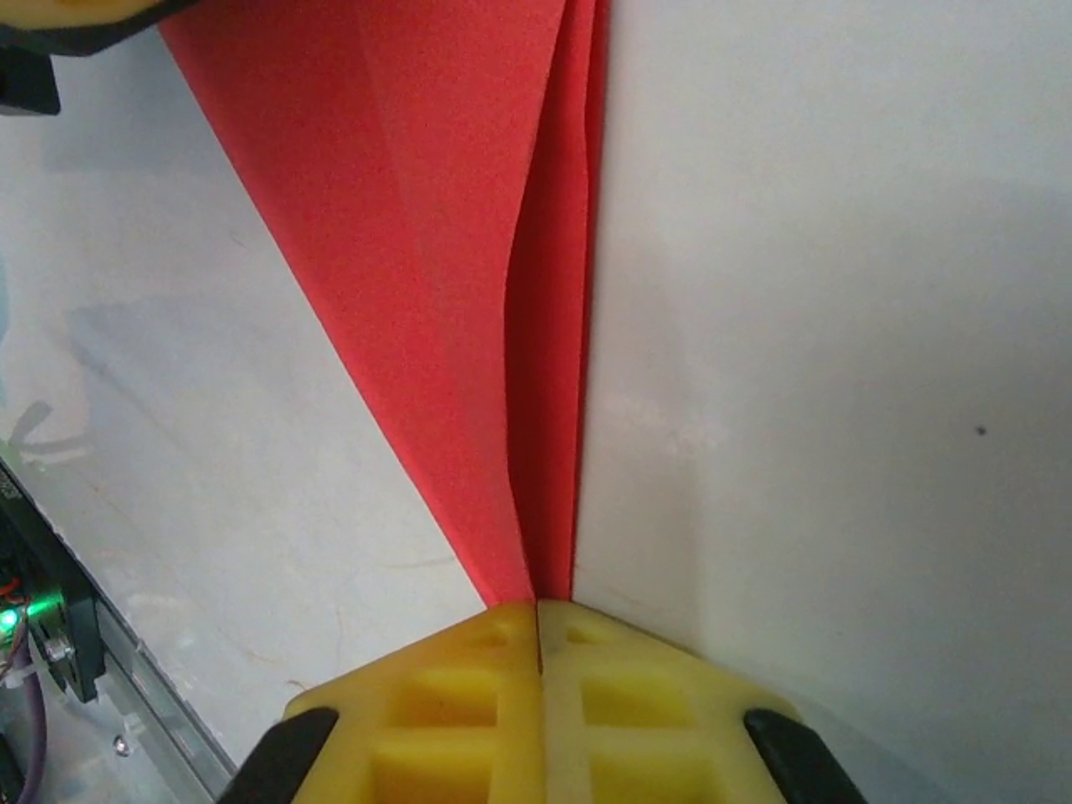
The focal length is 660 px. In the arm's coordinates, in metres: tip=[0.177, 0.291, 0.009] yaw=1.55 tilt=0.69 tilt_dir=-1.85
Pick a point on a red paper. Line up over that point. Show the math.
Red paper: pixel (377, 124)
Spot straight below the gripper: (546, 633)
Offset right in the picture ≈ -0.026 m
Offset up in the picture ≈ 0.069 m
Picture right, in the arm's axes = (cos(yaw), sin(yaw)) = (cos(1.55), sin(1.55)) = (0.021, 1.000)
Picture up, in the arm's axes = (-sin(yaw), cos(yaw)) = (-1.000, 0.021)
Move = offset right × picture right + offset up × picture up = -0.026 × (0.021, 1.000) + 0.069 × (-1.000, 0.021) = (-0.070, -0.025) m
Goal = tip + move = (0.177, 0.291) + (-0.070, -0.025) = (0.107, 0.266) m
Length of the move = √((-0.070)² + (-0.025)²) = 0.074 m
Already lined up (within 0.02 m)? 0.074 ≥ 0.02, so no
